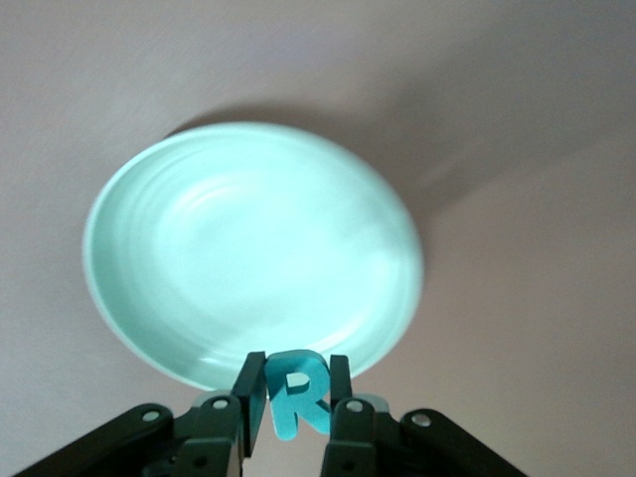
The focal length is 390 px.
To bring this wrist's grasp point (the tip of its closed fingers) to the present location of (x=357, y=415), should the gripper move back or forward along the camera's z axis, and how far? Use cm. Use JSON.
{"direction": "back", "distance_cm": 5.1}

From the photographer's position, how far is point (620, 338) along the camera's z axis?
0.29m

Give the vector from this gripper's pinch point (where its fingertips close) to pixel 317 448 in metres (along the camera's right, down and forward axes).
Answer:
(0.007, 0.132, 0.197)

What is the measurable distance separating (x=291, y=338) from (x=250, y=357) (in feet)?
0.43

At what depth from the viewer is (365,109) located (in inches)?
8.21

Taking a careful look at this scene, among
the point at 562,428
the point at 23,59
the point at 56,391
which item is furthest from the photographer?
the point at 562,428

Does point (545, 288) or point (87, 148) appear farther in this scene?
point (545, 288)

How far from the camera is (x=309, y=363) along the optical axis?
5.85 inches

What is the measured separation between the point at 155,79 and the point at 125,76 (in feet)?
0.05

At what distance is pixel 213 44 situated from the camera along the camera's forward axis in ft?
0.63

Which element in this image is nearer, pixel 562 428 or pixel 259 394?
pixel 259 394

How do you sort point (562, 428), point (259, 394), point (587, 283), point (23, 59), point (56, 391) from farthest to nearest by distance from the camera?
point (562, 428)
point (56, 391)
point (587, 283)
point (23, 59)
point (259, 394)

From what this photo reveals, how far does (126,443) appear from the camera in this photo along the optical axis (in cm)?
9.8

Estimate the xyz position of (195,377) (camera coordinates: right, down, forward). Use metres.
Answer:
(-0.091, 0.097, 0.277)

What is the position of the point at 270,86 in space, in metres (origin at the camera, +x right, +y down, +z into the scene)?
(-0.027, -0.082, 0.203)

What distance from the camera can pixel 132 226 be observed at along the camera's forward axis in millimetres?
236

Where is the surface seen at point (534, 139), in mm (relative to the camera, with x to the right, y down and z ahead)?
(120, -58, 216)

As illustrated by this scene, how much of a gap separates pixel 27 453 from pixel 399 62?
46.7cm

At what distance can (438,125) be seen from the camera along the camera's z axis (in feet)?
0.70

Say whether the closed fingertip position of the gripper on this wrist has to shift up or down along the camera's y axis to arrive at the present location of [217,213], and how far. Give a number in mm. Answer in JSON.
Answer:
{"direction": "up", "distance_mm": 80}

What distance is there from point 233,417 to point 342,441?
3.5 cm

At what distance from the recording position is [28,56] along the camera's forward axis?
0.20m

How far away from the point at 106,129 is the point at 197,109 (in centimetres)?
5.4

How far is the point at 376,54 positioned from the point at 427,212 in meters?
0.10

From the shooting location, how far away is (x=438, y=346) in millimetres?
294

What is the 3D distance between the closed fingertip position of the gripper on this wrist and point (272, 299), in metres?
0.11

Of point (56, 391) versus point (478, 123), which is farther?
point (56, 391)
